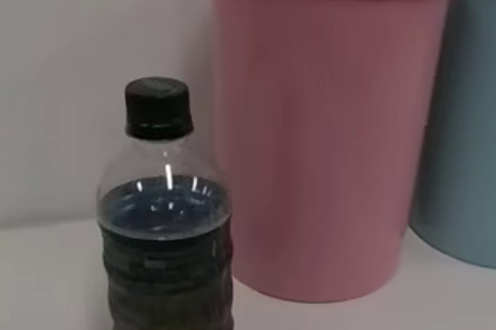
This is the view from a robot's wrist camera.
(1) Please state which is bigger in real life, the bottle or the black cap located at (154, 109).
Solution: bottle
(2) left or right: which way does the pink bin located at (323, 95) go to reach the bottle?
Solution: left
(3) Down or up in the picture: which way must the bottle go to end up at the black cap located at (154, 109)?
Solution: up
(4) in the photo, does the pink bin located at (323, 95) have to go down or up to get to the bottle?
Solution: down
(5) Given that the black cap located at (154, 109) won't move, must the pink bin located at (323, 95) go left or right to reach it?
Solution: left
